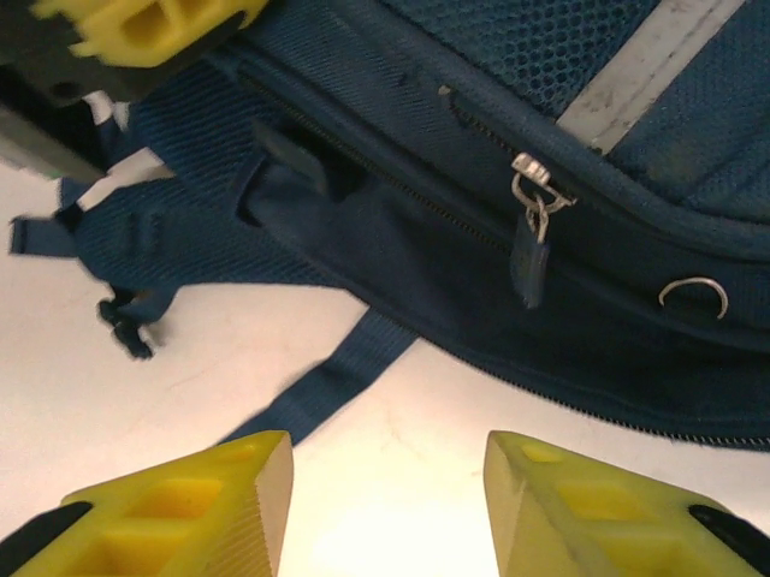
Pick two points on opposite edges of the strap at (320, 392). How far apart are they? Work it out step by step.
Physical size ~ 2.3 cm
Endpoints: (305, 375), (337, 410)
Size in pixels = sqrt((337 - 305)**2 + (410 - 375)**2) = 47 px
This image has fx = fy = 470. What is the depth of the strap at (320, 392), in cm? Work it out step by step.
Depth = focal length * physical size / size in pixels = 470 * 2.3 / 47 = 23.0 cm
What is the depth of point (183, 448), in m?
0.260
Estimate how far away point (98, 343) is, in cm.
28.8
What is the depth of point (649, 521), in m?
0.062
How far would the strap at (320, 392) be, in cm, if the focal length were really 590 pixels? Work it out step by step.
Depth = focal length * physical size / size in pixels = 590 * 2.3 / 47 = 28.9 cm
